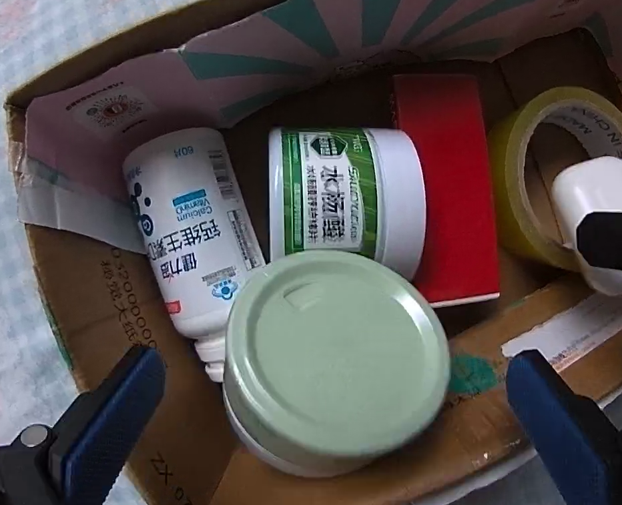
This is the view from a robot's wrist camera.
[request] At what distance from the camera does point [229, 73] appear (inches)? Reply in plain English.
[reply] Point [229, 73] is at a depth of 5.7 in.
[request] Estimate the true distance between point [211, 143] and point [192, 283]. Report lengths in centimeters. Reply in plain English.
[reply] The real-world distance between point [211, 143] and point [192, 283] is approximately 5.8 cm.
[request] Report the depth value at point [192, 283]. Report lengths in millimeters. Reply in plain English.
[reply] The range from the camera to point [192, 283] is 156 mm.
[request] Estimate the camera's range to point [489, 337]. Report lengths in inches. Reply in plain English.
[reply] Point [489, 337] has a depth from the camera of 7.0 in.
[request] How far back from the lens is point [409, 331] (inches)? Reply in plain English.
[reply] Point [409, 331] sits 4.8 in from the camera.
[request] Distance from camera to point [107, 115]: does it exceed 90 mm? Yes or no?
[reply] yes
